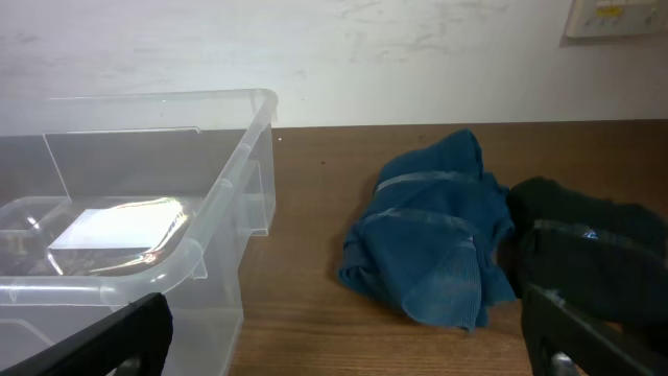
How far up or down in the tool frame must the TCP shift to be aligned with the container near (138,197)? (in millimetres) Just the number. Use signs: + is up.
-124
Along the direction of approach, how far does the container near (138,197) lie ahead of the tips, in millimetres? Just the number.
319
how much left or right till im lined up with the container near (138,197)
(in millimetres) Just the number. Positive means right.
-253
